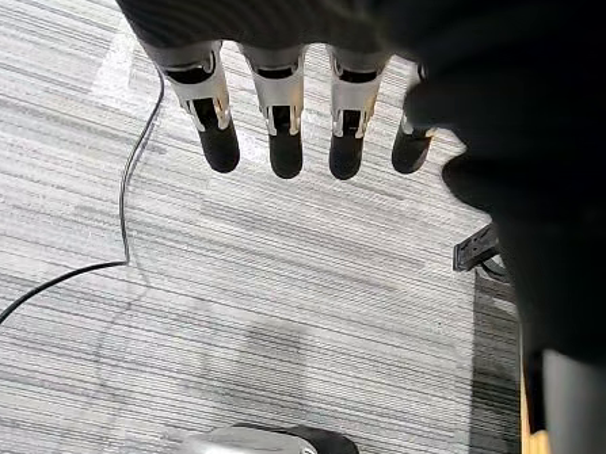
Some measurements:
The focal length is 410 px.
[INFO] the grey floor located at (29, 212) to the spot at (42, 186) dist: 4 cm.
[INFO] the spot at (438, 31) to the spot at (369, 274) dist: 62 cm.
[INFO] the spot at (149, 289) to the spot at (406, 273) dist: 40 cm.
